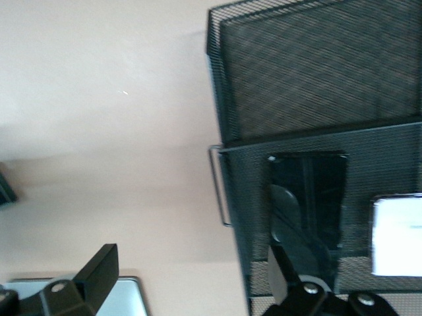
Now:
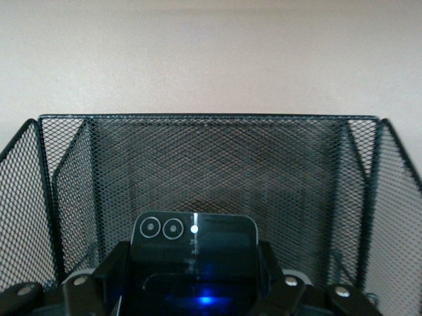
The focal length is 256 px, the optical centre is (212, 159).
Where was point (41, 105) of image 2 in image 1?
[181, 22]
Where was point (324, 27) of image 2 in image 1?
out of view
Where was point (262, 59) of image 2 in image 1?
out of view
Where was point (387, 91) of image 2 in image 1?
out of view
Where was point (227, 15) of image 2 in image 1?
out of view
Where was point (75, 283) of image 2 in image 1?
on the gripper
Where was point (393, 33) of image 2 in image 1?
out of view
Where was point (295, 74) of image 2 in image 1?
out of view
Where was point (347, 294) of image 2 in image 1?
on the gripper
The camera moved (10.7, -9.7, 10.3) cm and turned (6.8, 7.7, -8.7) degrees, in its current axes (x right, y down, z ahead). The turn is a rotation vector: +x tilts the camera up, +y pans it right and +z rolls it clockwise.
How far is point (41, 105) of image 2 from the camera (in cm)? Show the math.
Match in image 1: (181, 22)
Lens distortion: small
Corrected for the turn = (181, 22) rotated by (-6.8, -7.7, 8.7) degrees = (166, 51)
Disparity in x = 166 - 41 = 125 px
Pixels from centre = 166 - 212 = -46 px
Depth = (focal length * move right - pixels from centre * move ahead) / disparity = (256 * 10.7 - (-46) * 10.3) / 125 = (2739.2 - (-473.8)) / 125 = 3213 / 125 = 25.7 cm
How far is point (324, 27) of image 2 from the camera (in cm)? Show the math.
Match in image 1: out of view, so can't triangulate
Estimated depth ~ 22.6 cm
